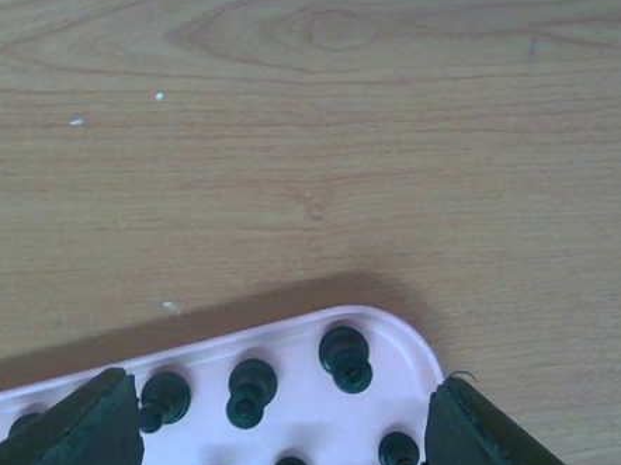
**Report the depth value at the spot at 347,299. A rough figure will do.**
222 millimeters

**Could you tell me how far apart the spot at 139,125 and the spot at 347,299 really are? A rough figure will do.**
110 millimeters

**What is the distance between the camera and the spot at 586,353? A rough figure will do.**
225 millimeters

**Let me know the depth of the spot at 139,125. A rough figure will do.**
219 millimeters

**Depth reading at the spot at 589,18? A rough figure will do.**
225 millimeters

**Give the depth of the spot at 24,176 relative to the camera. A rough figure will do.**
218 millimeters

